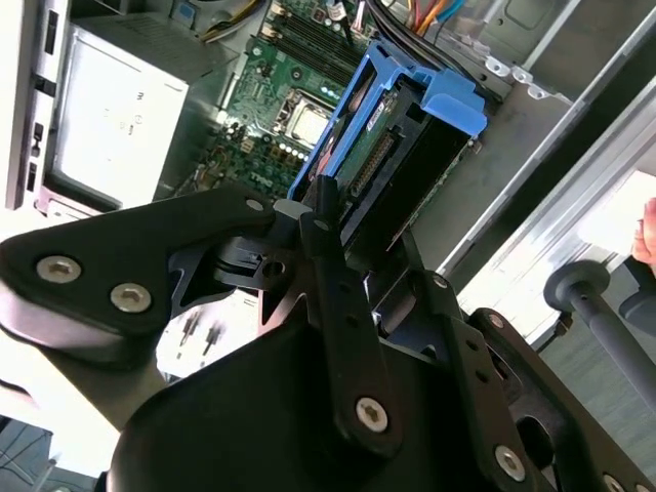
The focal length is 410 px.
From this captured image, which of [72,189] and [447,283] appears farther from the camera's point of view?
[72,189]

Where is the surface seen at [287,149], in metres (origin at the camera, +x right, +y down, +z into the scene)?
(-0.042, -0.101, 0.436)

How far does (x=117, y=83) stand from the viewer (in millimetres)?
277

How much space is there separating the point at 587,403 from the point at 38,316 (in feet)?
8.247

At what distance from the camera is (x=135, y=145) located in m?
0.301

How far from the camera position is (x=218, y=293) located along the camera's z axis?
105 mm

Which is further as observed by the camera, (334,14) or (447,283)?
(334,14)

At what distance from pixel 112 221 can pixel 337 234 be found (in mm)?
57

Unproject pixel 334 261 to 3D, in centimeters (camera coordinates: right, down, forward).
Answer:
(0.2, 0.4, 10.0)

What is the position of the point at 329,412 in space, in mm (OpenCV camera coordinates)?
(0, 27, 64)

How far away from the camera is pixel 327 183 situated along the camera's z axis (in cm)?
14.4

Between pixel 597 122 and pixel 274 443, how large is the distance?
0.959ft

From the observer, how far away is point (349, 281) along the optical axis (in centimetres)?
9.5

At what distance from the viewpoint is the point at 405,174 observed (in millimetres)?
128

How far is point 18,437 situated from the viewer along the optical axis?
2003mm

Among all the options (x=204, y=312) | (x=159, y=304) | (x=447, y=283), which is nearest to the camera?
(x=159, y=304)

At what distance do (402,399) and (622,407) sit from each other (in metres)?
2.562

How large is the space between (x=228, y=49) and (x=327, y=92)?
0.107m

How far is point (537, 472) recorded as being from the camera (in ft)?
0.234

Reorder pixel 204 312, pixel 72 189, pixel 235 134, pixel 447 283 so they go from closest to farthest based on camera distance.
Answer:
pixel 447 283 → pixel 72 189 → pixel 235 134 → pixel 204 312

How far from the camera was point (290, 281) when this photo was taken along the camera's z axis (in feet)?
0.374

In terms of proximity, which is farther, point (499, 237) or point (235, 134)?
point (235, 134)

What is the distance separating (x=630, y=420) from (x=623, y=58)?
2.506 m
